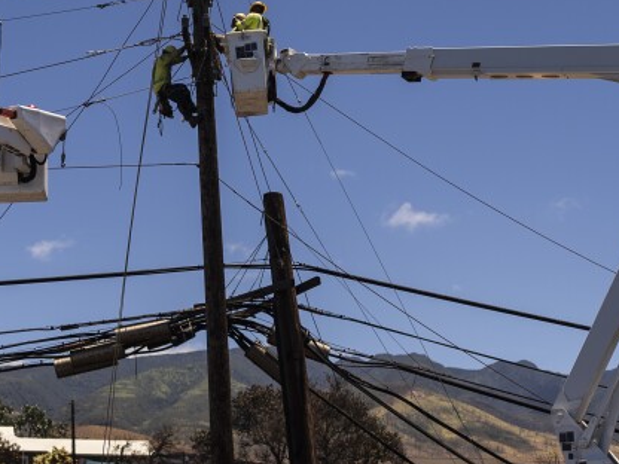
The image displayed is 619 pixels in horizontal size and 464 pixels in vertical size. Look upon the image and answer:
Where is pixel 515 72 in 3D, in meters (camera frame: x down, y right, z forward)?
(-2.12, 2.72, 16.45)

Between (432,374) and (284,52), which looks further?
(432,374)

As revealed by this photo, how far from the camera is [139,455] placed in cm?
7256

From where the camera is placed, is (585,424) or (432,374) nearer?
(585,424)

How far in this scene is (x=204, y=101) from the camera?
59.6ft

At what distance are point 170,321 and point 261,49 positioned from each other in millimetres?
5869

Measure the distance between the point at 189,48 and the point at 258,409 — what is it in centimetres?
6073

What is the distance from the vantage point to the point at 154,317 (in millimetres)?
20553

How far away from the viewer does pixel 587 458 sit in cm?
1507

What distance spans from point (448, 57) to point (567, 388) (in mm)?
4670

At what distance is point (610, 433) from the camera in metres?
15.2

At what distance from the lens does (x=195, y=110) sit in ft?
59.6

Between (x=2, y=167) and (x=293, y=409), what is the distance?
5.82m

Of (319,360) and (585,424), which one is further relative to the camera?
(319,360)

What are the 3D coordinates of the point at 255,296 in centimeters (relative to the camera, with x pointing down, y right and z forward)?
(107, -90, 1982)

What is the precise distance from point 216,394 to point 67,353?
3856 millimetres

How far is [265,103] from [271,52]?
28.9 inches

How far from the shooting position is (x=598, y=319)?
15.5 m

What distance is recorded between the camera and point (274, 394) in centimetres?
7813

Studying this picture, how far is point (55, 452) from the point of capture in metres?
70.5

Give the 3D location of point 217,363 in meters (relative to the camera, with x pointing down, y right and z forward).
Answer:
(1.91, -1.33, 17.40)
